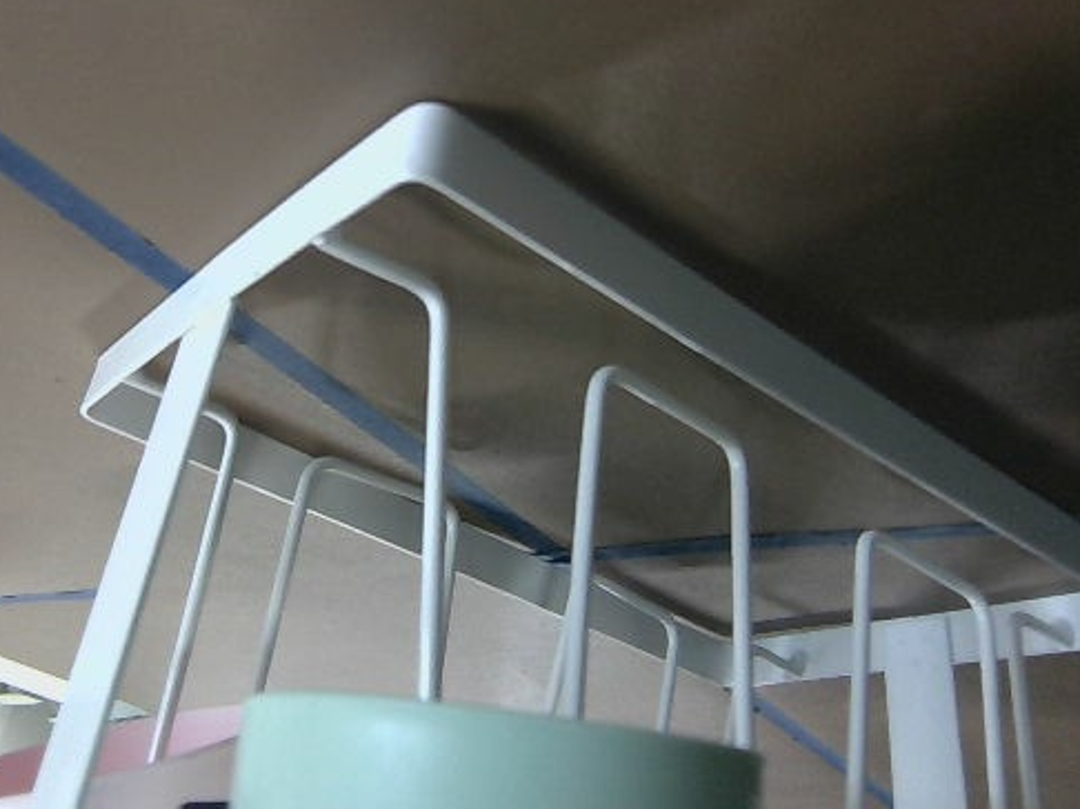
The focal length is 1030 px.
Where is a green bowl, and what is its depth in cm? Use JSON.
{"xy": [316, 752], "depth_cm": 11.3}
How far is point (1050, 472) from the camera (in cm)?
21.2
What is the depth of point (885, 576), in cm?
27.4
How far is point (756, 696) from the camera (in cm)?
38.9
